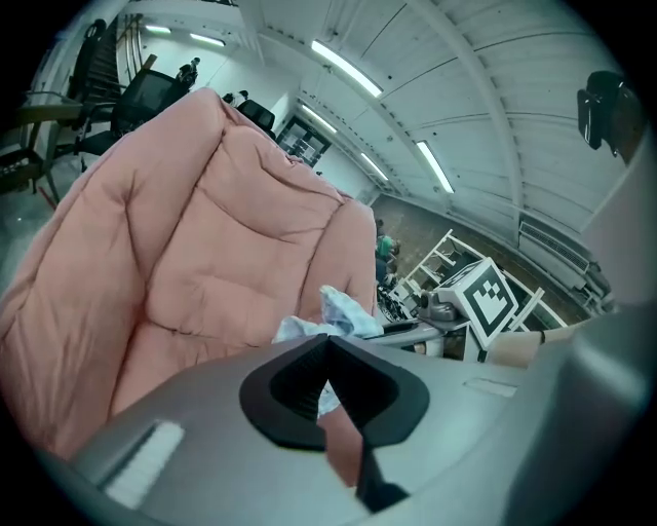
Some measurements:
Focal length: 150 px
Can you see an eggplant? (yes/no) no
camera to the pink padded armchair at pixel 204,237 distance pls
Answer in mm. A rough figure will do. 291
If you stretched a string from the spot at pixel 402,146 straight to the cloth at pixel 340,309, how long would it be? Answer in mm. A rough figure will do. 4193
